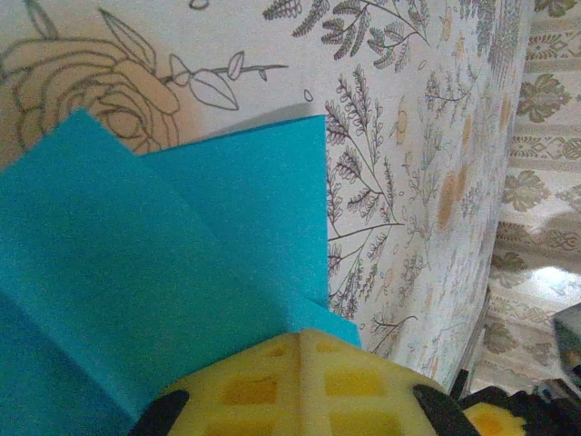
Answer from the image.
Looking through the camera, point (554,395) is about 0.175 m away.
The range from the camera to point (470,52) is 0.216 m.
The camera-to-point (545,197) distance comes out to 0.546 m.
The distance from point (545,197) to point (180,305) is 0.636 m.
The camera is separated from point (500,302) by 0.629 m.
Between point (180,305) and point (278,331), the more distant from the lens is point (278,331).
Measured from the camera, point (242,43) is 0.069 m away.
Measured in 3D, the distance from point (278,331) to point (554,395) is 0.172 m.
